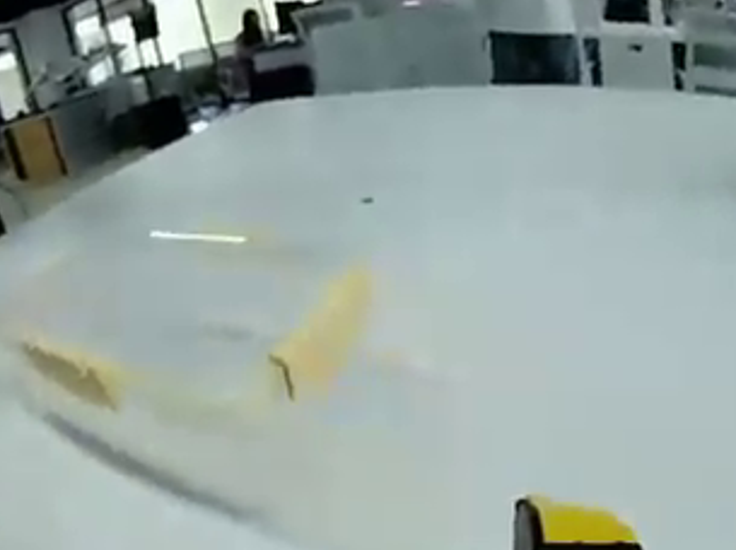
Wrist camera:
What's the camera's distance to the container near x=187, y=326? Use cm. 31.5
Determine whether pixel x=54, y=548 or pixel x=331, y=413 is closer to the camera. pixel x=54, y=548
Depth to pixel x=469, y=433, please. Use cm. 21.6
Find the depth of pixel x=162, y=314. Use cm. 33.3
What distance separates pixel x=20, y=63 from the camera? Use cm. 426.3
